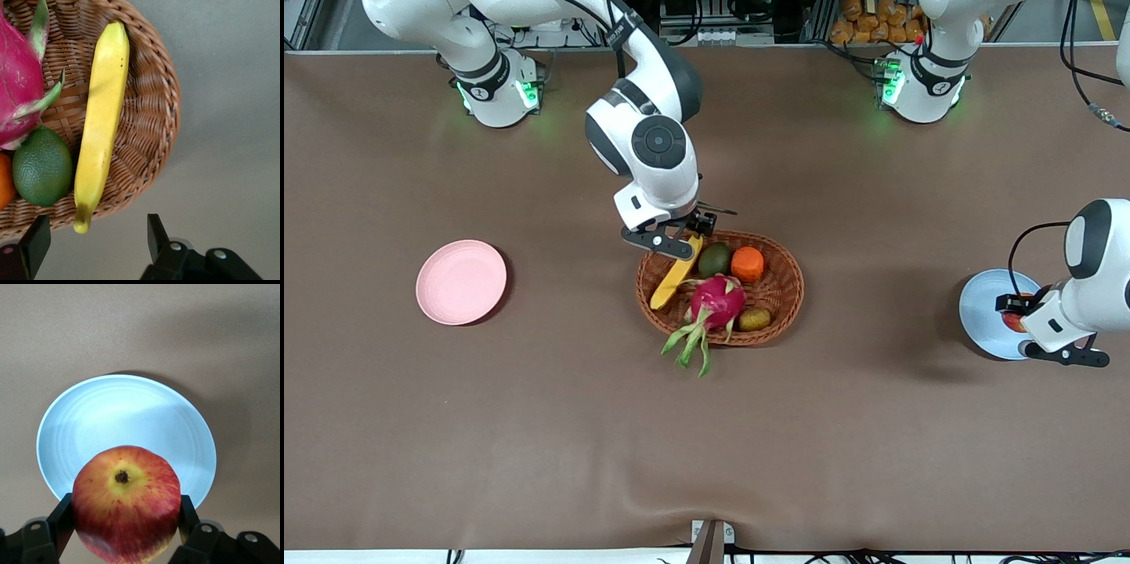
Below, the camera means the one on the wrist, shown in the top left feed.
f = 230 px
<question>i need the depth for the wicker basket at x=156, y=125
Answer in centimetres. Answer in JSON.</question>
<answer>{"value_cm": 23}</answer>
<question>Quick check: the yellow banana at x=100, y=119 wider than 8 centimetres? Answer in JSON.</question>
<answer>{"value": false}</answer>
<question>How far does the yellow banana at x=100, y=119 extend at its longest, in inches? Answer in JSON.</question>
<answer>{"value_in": 7}</answer>
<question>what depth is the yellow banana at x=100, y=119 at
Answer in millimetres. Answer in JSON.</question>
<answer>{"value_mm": 226}</answer>
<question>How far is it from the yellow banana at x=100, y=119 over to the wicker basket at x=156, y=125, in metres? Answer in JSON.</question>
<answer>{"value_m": 0.06}</answer>
